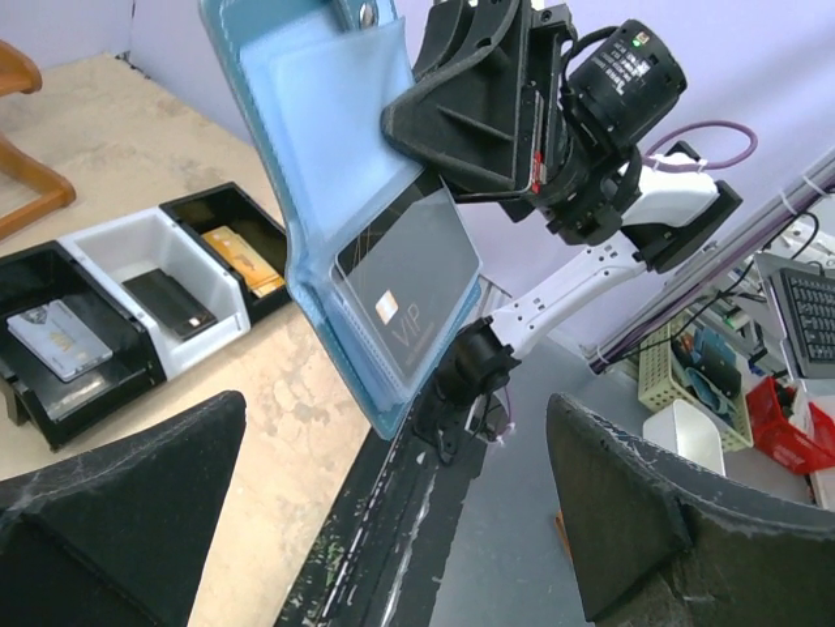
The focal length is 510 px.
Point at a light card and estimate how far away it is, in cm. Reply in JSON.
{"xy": [59, 337], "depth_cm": 53.2}
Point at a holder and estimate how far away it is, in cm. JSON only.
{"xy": [320, 145], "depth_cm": 15.0}
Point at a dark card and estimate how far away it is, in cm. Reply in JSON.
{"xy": [171, 301], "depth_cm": 62.3}
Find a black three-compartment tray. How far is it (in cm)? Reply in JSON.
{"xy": [210, 216], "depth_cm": 69.9}
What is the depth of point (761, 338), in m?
1.33
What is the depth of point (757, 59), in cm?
63.5
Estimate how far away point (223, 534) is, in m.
0.50
